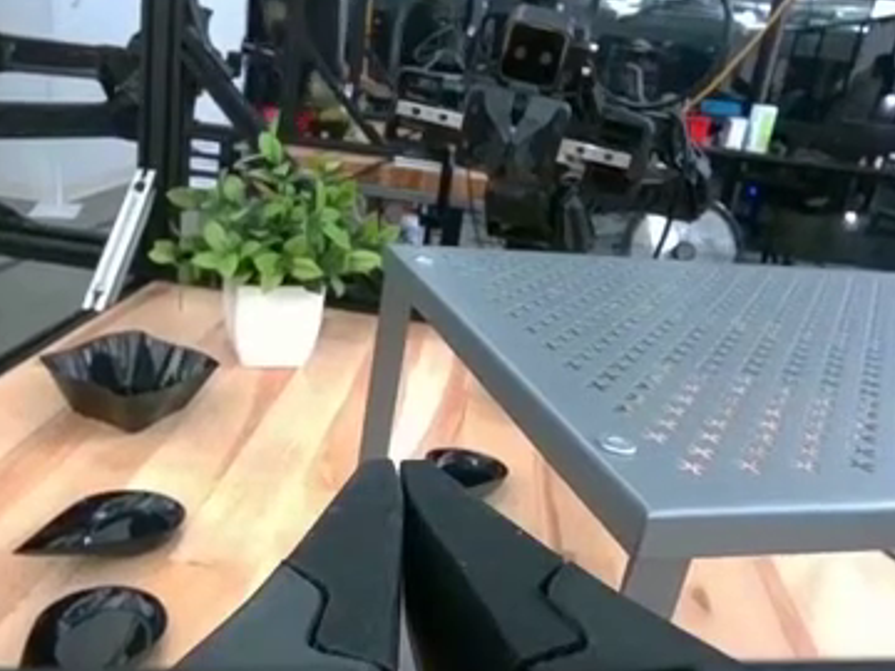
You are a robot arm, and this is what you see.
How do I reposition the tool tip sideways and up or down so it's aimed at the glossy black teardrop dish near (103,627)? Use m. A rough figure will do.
0.10 to the left, 0.15 down
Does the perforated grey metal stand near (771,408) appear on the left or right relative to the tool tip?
right
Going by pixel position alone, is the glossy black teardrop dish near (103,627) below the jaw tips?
yes
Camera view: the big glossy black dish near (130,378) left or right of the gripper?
left
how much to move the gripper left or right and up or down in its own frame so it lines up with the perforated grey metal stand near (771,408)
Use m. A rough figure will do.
0.11 to the right, 0.03 down
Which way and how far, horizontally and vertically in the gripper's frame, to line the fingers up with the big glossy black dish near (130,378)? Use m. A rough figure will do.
0.15 to the left, 0.14 down
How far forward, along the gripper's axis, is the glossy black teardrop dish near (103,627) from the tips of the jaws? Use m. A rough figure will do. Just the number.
0.17
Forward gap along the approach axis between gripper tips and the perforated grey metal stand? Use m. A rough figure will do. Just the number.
0.11
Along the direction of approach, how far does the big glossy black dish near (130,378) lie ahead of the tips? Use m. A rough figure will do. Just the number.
0.40
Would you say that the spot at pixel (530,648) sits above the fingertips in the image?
no
